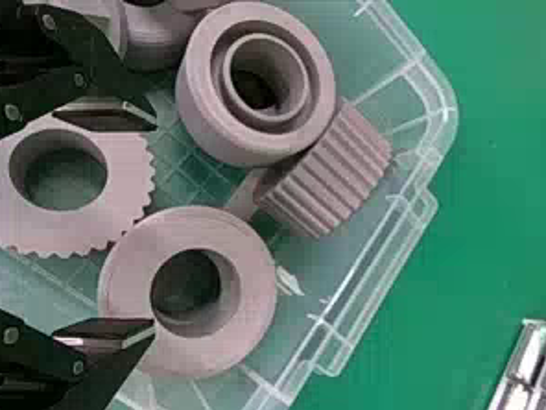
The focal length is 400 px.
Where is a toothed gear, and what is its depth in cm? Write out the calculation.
Location: (310, 194)
Opposite edges: (281, 221), (376, 130)
Size in pixels = sqrt((376 - 281)^2 + (221 - 130)^2) = 132 px
Real size: about 9.6 cm
Depth = focal length * real size / size in pixels = 400 * 9.6 / 132 = 29.1 cm
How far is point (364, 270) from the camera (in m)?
0.237
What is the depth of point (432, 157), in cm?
26.6
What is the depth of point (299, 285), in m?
0.271
